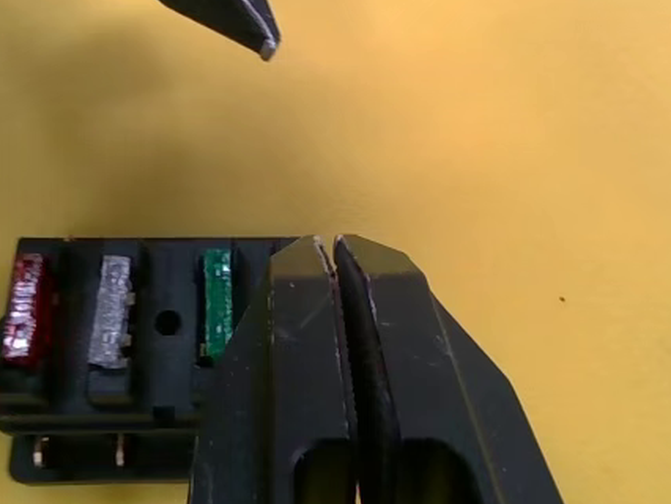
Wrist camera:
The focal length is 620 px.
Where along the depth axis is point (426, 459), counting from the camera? Point (426, 459) sits about 6.3 centimeters away.
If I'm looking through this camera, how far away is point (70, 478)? The camera is 12.1 centimeters from point (70, 478).
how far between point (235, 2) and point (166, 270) They're about 5.7 centimeters apart.
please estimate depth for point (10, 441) Somewhere near 12.2 centimeters.
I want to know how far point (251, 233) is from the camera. 14.5 centimeters.
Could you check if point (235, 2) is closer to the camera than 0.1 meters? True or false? False
